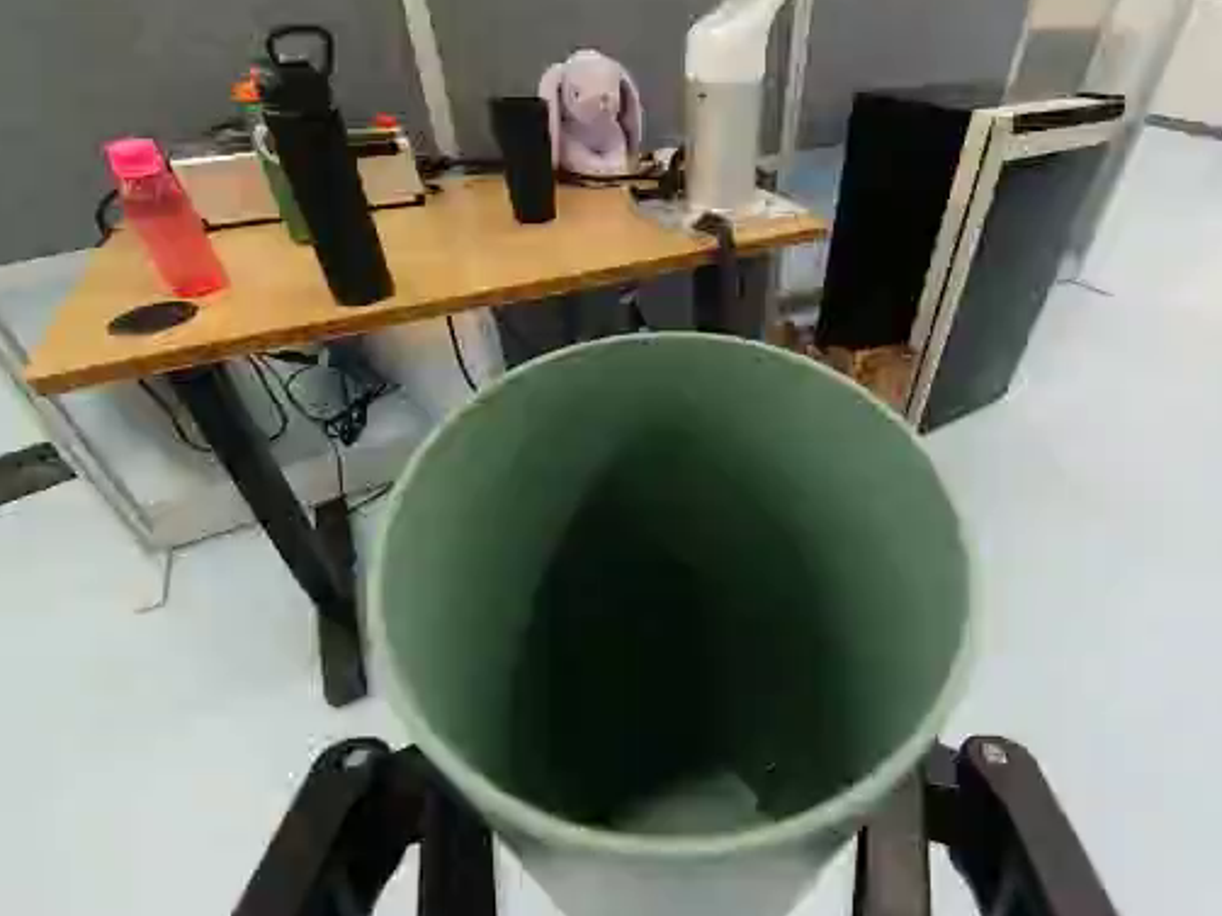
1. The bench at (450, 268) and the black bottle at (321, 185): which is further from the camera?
the bench
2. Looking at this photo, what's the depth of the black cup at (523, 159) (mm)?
881 millimeters
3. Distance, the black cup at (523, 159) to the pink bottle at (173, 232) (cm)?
45.9 centimeters
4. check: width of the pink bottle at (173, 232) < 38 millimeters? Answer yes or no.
no
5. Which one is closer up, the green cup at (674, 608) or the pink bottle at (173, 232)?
the green cup
